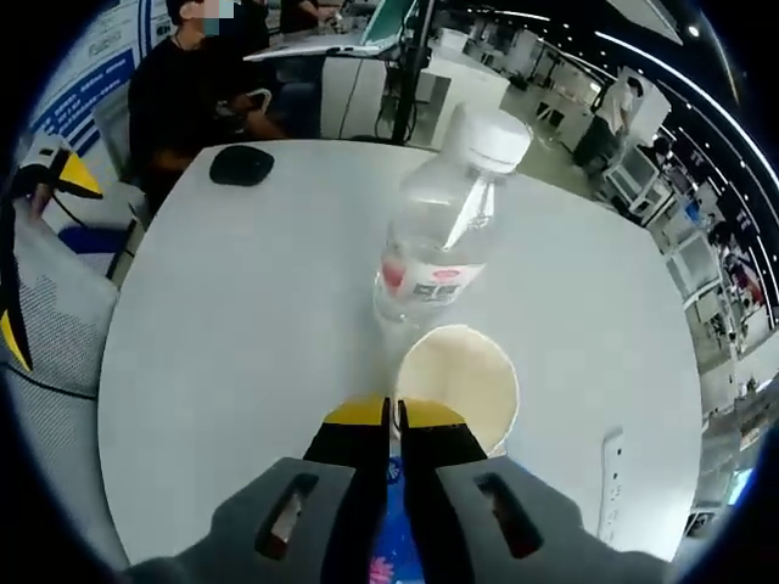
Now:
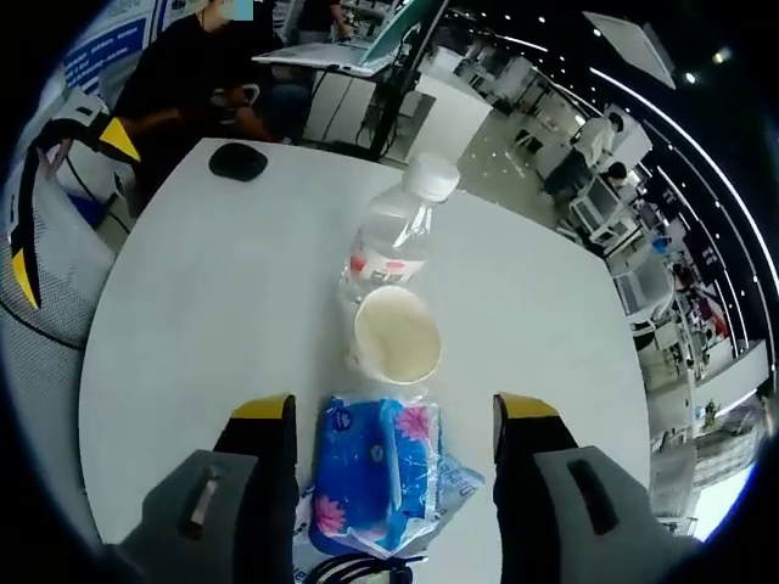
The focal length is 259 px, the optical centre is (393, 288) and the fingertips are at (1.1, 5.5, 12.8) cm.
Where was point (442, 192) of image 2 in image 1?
[511, 157]
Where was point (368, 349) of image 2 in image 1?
[420, 379]
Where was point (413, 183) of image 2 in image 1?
[463, 145]
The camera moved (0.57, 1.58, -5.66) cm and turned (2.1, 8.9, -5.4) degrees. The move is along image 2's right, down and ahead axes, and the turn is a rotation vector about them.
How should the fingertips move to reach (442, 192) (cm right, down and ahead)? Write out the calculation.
In image 1: (511, 157)
Lens distortion: too large to triangulate
Estimated depth ≈ 14.4 cm
Right of the camera ≈ 2.9 cm
Down from the camera ≈ -5.7 cm
Offset = (right, down, depth) - fingertips = (2.9, -5.7, 14.4) - (1.1, 5.5, 12.8) = (1.8, -11.2, 1.6) cm
If I closed now, would that point be between the fingertips? no
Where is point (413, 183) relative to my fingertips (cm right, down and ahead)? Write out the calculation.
In image 1: (463, 145)
Lens distortion: too large to triangulate
Estimated depth ≈ 14.4 cm
Right of the camera ≈ 1.2 cm
Down from the camera ≈ -6.2 cm
Offset = (right, down, depth) - fingertips = (1.2, -6.2, 14.4) - (1.1, 5.5, 12.8) = (0.1, -11.7, 1.6) cm
If I closed now, would that point be between the fingertips? no
